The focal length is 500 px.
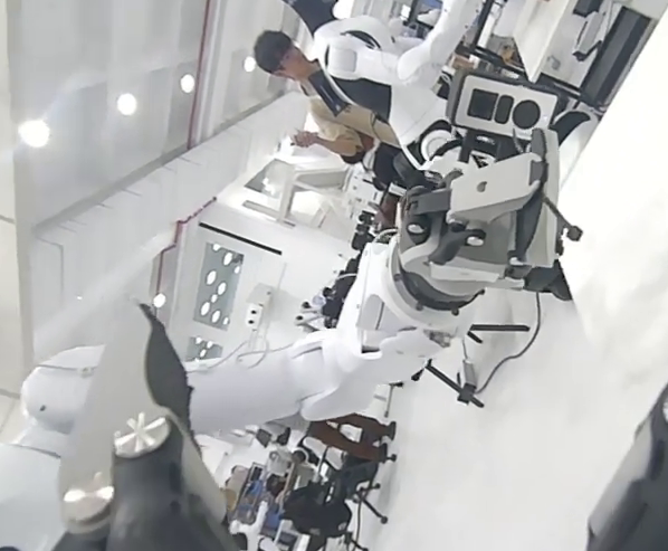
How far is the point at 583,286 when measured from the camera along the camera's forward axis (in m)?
0.470

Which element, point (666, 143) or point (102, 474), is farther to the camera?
point (666, 143)

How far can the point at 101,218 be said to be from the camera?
182.66 inches

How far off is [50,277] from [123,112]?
4.744 ft

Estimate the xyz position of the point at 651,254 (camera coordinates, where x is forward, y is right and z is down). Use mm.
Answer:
(355, 259, -17)

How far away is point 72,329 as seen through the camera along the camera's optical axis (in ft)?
15.785

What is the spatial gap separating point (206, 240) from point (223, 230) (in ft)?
0.690

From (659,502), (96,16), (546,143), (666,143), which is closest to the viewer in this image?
(659,502)

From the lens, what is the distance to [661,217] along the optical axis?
0.355 meters

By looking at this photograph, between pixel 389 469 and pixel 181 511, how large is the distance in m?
4.469

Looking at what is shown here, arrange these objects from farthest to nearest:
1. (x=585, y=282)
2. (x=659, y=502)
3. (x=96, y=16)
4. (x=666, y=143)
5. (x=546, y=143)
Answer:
(x=96, y=16)
(x=585, y=282)
(x=666, y=143)
(x=546, y=143)
(x=659, y=502)

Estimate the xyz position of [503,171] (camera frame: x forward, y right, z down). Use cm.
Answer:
(20.2, 7.4, -4.5)

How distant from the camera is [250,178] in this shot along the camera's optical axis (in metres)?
5.573

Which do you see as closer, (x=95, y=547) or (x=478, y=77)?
(x=95, y=547)

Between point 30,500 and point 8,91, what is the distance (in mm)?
3463

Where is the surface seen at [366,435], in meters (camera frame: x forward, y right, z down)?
(3.967, 0.310, 1.250)

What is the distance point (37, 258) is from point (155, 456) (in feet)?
15.242

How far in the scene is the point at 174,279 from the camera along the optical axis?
18.668ft

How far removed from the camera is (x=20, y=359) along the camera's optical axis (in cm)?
428.7

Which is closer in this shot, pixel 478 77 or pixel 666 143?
pixel 478 77

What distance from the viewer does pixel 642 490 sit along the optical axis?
0.066 meters

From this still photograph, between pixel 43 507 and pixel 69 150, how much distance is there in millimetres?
4387

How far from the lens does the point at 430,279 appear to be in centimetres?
29.6
